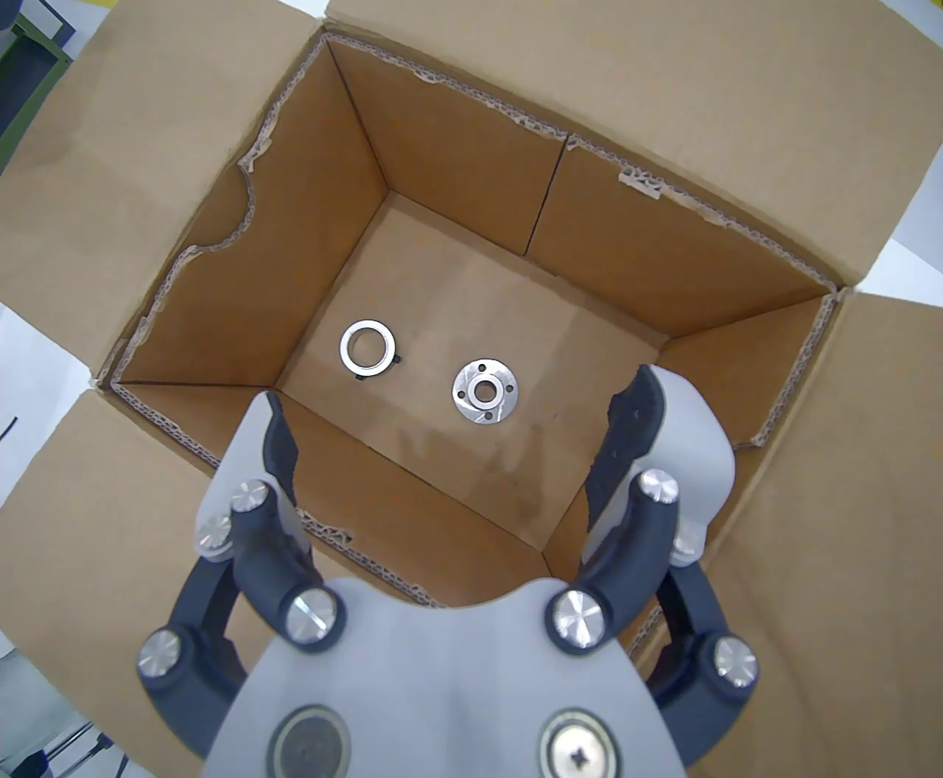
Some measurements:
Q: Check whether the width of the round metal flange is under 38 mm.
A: no
